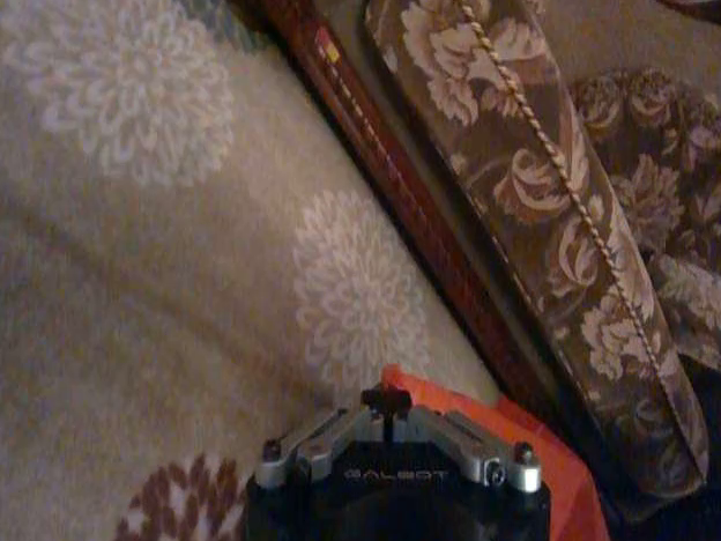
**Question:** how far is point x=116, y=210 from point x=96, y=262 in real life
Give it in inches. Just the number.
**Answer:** 2.6

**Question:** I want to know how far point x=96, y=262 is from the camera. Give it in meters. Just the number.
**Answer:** 0.495

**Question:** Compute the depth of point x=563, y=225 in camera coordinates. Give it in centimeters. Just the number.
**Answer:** 74.1

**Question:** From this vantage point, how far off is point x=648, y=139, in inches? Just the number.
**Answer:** 46.8

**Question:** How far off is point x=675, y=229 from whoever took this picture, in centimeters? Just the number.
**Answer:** 128.9

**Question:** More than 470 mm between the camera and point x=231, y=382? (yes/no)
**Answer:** yes

